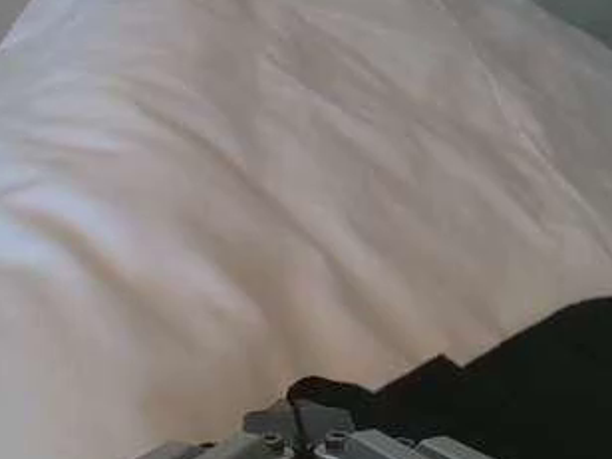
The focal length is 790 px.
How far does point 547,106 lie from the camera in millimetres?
699

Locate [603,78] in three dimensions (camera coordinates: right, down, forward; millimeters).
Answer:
(362, -185, 988)

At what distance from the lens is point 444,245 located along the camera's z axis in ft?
1.226

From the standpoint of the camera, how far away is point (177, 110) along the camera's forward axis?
0.357 m

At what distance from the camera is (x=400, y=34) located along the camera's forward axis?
662mm

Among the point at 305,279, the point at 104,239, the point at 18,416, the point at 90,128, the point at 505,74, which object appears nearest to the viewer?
the point at 18,416

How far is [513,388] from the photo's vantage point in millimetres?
298

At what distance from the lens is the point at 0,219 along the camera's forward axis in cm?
27.7

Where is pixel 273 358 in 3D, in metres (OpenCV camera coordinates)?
(-0.010, 0.040, 0.244)

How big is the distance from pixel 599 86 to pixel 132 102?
70.7cm

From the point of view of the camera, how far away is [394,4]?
72.7cm

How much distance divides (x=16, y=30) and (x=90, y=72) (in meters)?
0.297

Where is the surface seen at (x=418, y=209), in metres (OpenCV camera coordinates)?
(0.055, -0.010, 0.391)

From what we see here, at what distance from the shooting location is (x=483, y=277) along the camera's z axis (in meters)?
0.365

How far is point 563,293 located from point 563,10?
3424 mm

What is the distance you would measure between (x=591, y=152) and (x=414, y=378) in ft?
1.453

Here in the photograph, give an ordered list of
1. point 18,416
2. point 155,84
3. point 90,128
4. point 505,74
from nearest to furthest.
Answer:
point 18,416 < point 90,128 < point 155,84 < point 505,74

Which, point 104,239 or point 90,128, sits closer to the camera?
point 104,239

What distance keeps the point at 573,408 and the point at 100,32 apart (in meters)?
0.308

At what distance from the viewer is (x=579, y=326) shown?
0.352m

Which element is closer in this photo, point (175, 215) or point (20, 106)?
point (175, 215)

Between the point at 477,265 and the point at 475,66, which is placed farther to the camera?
the point at 475,66

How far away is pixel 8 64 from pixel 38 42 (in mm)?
28
